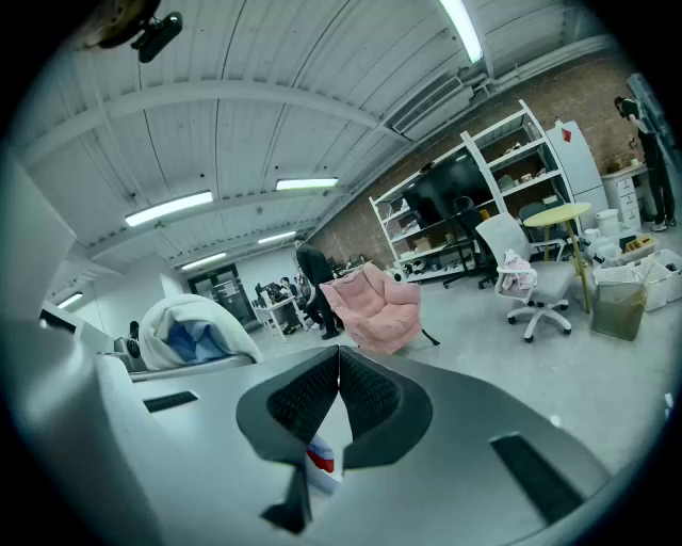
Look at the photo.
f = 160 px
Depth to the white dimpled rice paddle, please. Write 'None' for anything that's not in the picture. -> None
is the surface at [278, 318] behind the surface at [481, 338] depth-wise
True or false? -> True.
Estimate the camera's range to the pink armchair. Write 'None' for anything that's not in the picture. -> ~1.49 meters.
